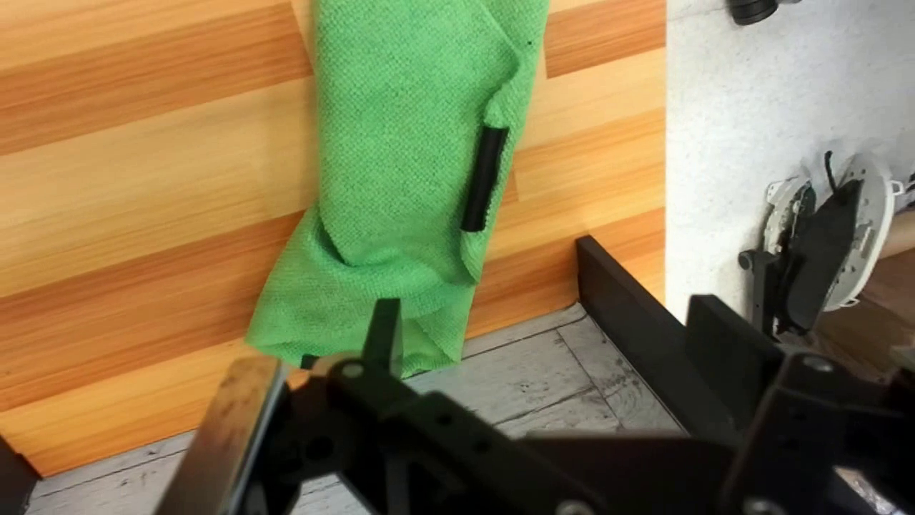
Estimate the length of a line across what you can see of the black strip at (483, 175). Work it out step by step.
True size ≈ 4.8 cm
Edges: (470, 231), (495, 128)
Size in pixels = √((495 − 470)² + (231 − 128)²) = 106 px
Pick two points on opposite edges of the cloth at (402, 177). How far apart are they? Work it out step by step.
True size ≈ 8.5 cm
Edges: (320, 160), (500, 199)
Size in pixels = √((500 − 320)² + (199 − 160)²) = 184 px
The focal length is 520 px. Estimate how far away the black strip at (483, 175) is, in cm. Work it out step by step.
Depth = focal length × true size ÷ size in pixels = 520 × 4.8 ÷ 106 = 23.5 cm
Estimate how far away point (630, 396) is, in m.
0.263
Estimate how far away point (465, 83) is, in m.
0.224
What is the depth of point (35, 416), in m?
0.290
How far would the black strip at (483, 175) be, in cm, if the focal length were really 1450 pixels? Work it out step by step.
Depth = focal length × true size ÷ size in pixels = 1450 × 4.8 ÷ 106 = 65.7 cm
